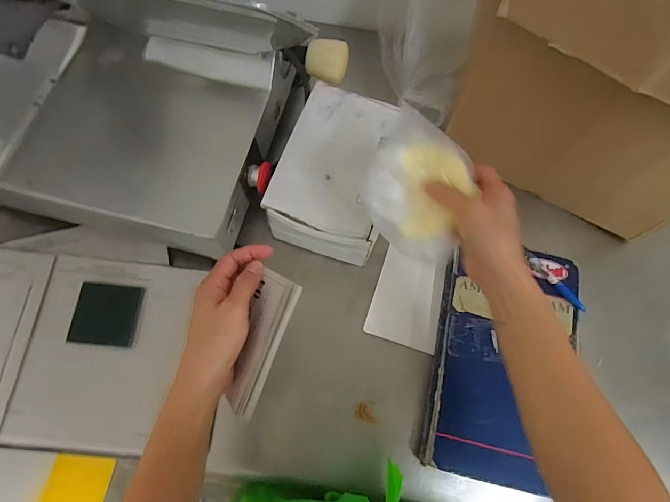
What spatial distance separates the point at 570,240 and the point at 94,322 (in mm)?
648

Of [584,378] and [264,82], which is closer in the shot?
[584,378]

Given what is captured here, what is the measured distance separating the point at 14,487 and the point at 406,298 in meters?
0.717

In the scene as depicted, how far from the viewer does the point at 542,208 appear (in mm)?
576

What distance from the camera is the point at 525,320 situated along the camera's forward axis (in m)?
0.307

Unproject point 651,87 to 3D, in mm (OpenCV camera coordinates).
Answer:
(267, -139, 336)

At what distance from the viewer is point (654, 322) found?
518mm

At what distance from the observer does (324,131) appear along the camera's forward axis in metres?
0.497

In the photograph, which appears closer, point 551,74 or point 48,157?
point 551,74

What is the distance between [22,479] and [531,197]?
0.938 meters

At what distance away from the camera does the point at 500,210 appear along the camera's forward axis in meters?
0.335

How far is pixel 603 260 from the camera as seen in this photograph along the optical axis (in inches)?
21.90

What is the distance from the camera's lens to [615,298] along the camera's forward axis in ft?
1.774

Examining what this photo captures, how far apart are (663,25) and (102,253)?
62.5 cm

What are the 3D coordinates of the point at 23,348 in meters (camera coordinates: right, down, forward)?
(-0.376, 0.118, 0.480)

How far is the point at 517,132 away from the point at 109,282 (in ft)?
1.776

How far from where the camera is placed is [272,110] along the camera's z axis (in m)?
0.527

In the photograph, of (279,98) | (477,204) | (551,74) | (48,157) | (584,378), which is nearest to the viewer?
(584,378)

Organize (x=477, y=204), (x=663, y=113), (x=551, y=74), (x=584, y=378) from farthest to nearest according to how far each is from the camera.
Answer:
1. (x=551, y=74)
2. (x=663, y=113)
3. (x=477, y=204)
4. (x=584, y=378)

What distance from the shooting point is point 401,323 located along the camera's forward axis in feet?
1.672

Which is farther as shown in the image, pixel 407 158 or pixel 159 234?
pixel 159 234

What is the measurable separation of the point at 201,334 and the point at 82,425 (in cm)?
28.3

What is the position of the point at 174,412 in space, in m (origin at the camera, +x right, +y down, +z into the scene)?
(-0.115, 0.116, 0.286)
